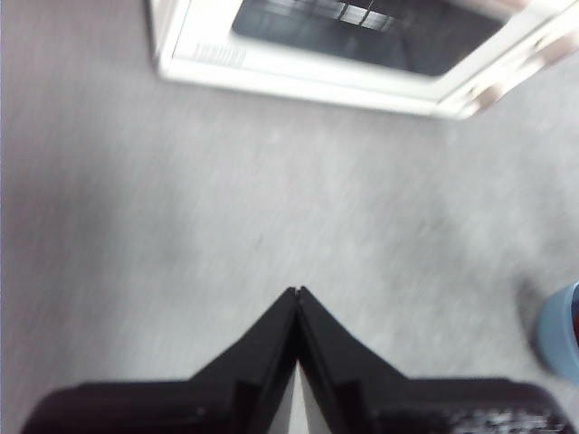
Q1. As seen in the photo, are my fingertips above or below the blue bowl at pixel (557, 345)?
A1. above

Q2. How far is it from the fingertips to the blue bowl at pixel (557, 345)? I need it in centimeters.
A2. about 41.3 cm

